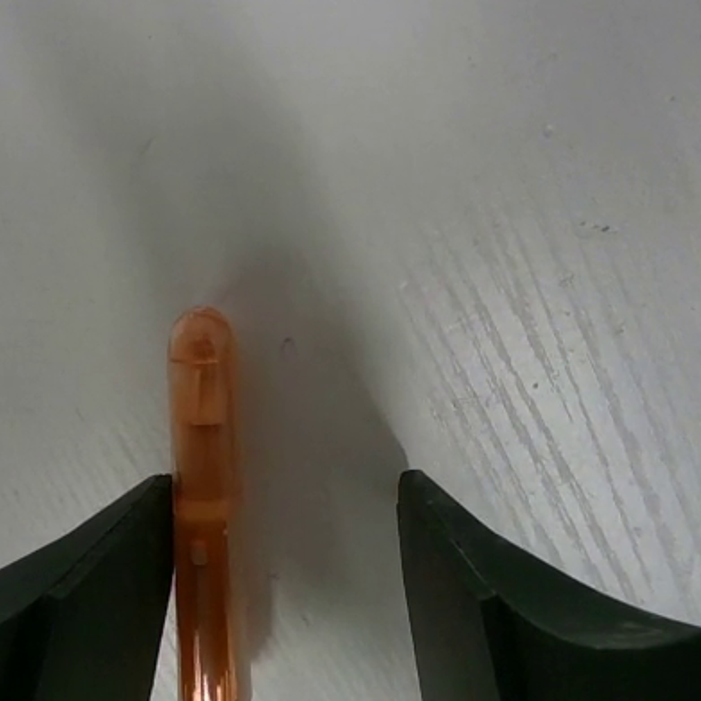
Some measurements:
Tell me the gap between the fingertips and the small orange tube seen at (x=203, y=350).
about 3.5cm
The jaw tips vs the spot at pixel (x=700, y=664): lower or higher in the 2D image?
higher
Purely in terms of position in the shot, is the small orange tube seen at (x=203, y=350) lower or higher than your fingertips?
higher
